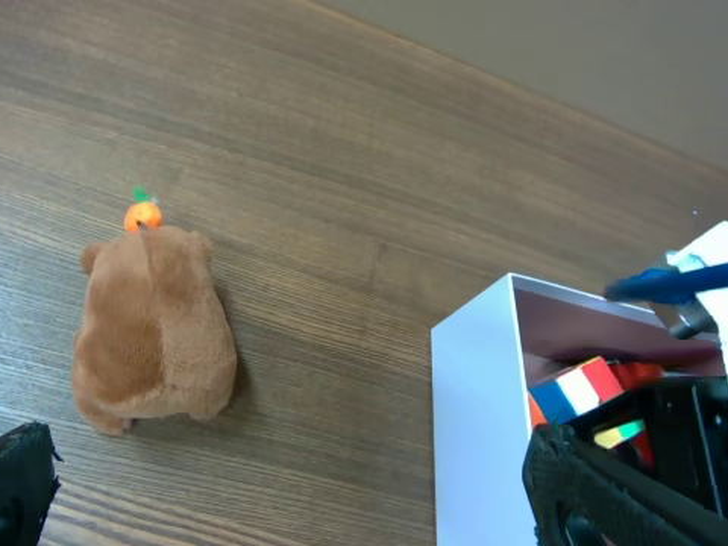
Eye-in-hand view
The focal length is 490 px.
- fingertips to the brown plush toy (inches): 5.5
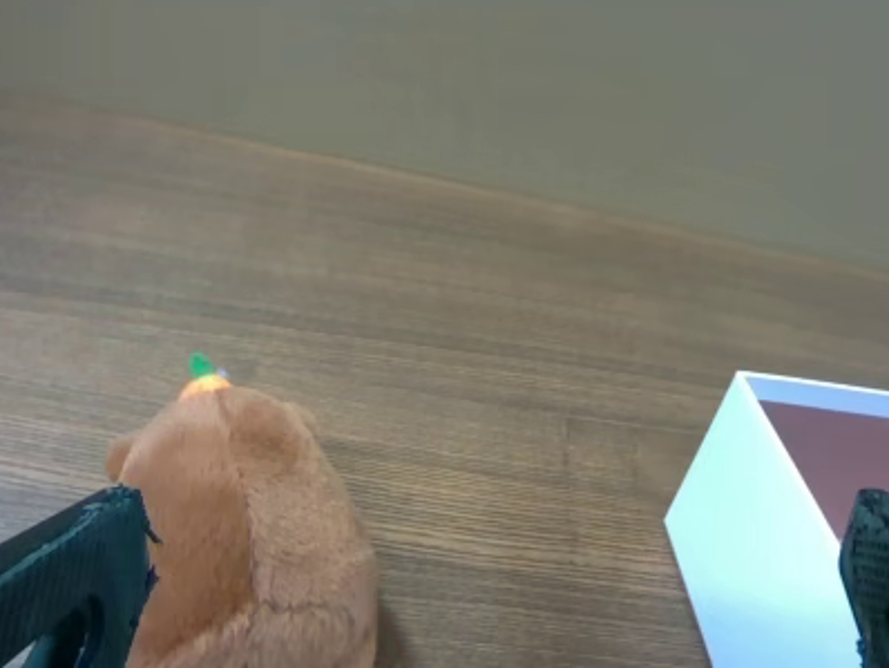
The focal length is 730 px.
- fingertips to the brown plush toy (inches): 4.9
